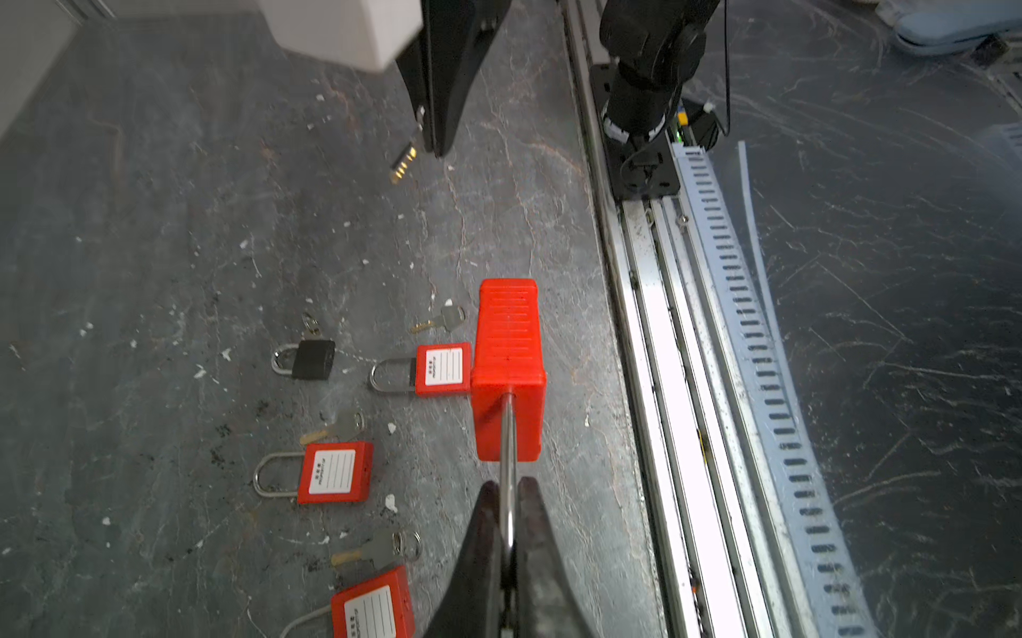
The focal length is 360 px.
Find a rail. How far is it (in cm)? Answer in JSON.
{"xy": [658, 330], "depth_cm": 32.6}
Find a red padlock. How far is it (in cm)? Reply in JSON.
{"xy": [507, 354], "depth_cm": 9.8}
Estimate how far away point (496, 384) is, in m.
0.09
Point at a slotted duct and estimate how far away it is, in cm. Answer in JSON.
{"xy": [759, 360], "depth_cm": 31.2}
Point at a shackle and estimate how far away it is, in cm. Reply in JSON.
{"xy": [507, 442], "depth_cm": 8.7}
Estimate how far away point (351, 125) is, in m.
0.43
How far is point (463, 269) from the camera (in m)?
0.35
